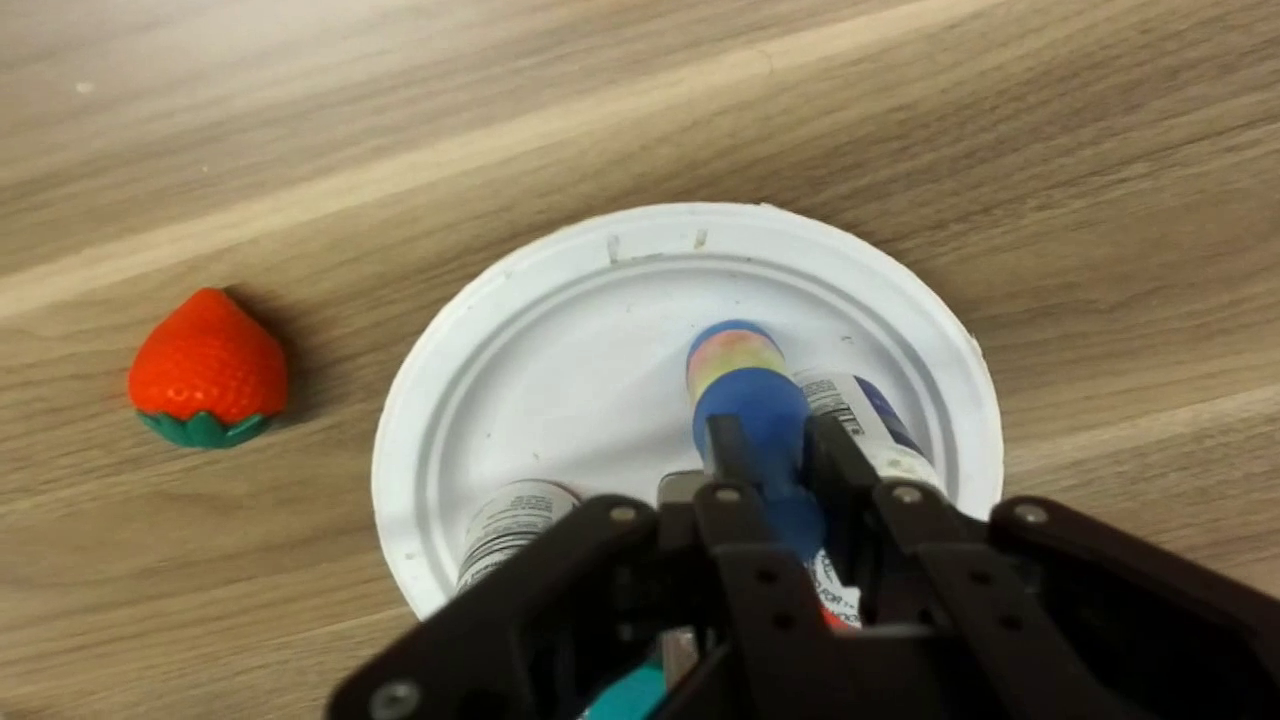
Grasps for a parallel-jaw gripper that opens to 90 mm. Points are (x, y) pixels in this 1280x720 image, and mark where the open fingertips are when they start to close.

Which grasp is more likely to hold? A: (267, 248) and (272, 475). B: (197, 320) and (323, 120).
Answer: A

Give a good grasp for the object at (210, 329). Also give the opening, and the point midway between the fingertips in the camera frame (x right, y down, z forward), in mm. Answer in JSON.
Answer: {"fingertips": [[148, 282], [307, 436]], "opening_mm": 67, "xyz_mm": [-134, -1, 238]}

